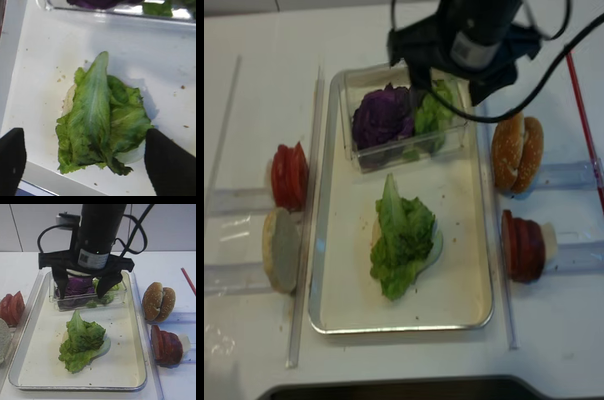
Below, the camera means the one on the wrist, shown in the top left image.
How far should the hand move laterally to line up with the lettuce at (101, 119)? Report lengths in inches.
right 0.6 in

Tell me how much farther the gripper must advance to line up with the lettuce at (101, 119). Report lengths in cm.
7.3 cm

